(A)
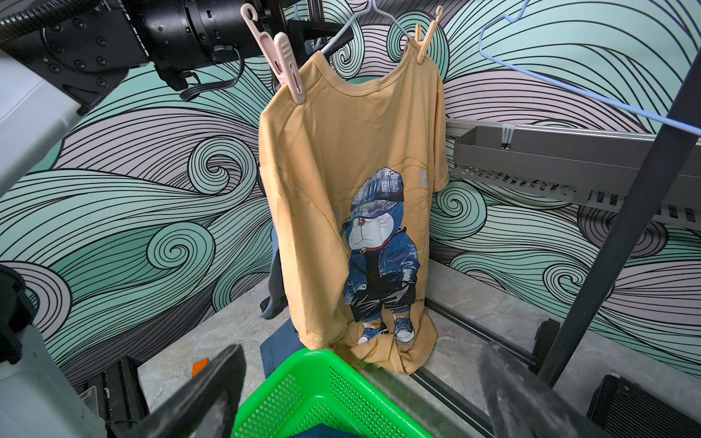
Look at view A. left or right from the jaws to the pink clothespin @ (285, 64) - Left.
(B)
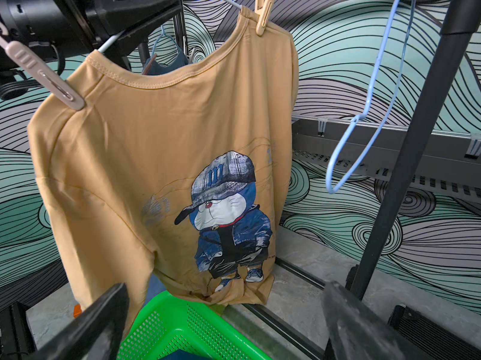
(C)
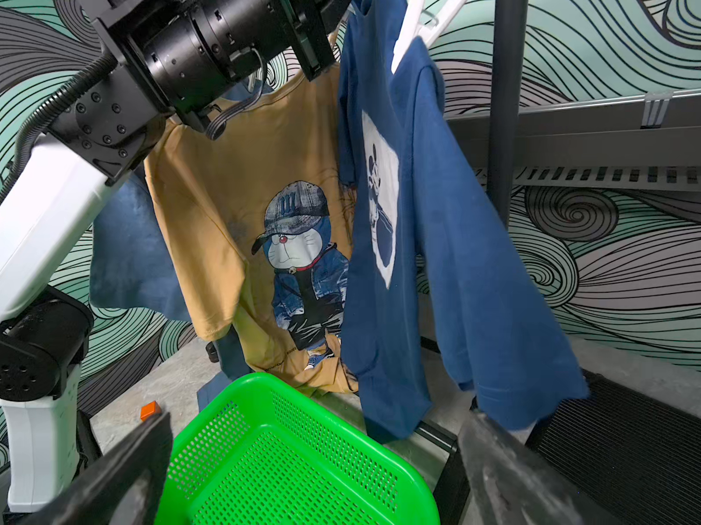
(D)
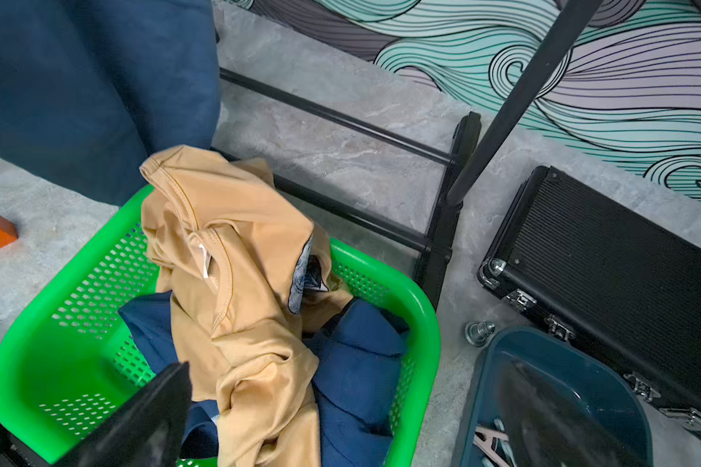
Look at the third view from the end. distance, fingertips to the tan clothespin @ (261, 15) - 12.5 in.
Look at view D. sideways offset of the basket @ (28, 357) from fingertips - Left: 11.5 in.
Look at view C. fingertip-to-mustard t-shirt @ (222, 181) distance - 14.5 in.
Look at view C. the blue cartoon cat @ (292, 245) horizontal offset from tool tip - Left: 1.4 in.
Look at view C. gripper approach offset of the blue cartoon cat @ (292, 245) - 16.5 in.
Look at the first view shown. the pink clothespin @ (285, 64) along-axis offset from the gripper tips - 8.6 in.
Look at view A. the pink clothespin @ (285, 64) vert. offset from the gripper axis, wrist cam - Up: 4.1 in.
